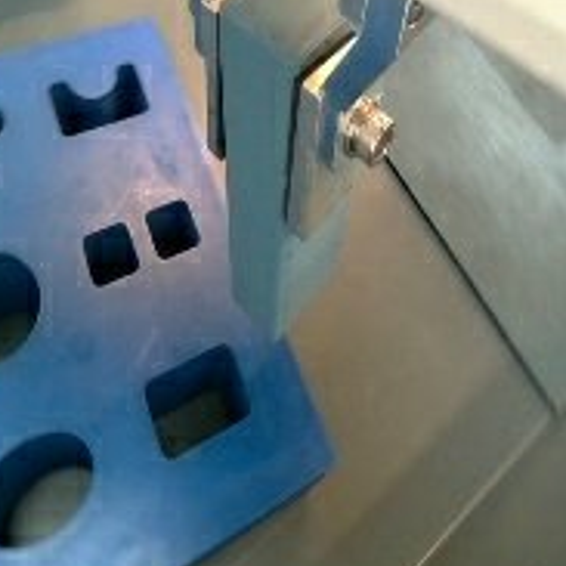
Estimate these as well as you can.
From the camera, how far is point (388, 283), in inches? 12.7 in
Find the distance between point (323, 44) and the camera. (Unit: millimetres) 116 mm
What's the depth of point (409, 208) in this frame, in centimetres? 35.0 cm
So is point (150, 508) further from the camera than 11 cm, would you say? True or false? true
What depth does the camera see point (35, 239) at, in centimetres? 22.3 cm
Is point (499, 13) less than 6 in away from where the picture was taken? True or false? true
